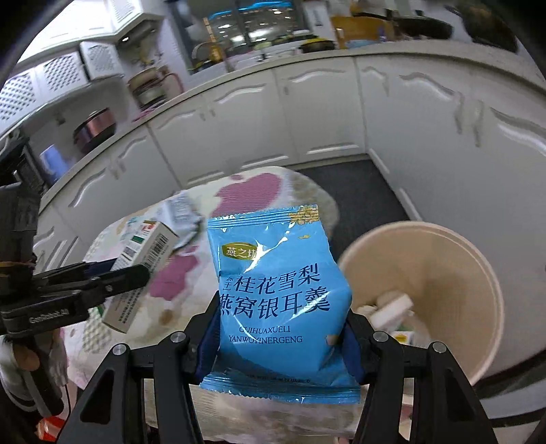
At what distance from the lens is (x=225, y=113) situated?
1087 mm

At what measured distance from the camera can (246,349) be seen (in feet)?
0.271

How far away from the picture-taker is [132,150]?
99.7cm

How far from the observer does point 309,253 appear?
11.0cm

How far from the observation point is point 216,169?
4.605ft

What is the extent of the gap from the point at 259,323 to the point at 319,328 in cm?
2.6

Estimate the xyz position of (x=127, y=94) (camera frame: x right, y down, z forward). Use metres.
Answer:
(-1.284, -1.289, 1.139)

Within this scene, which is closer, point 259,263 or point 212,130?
point 259,263

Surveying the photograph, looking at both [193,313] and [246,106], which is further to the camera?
[246,106]

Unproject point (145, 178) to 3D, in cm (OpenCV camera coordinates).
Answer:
(-82.8, -41.3, 112.6)

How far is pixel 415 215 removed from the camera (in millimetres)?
696

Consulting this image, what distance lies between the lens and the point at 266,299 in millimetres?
96

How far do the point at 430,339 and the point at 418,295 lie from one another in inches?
4.85

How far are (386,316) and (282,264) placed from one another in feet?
1.056

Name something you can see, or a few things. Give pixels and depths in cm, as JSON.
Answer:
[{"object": "blue snack packet", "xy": [280, 294], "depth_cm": 9.6}, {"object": "box", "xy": [143, 260], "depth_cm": 15.1}, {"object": "beige bin", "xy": [444, 260], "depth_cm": 27.1}]

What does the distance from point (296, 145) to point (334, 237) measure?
0.697m

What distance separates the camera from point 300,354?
0.079 meters

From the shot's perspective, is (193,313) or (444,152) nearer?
(193,313)
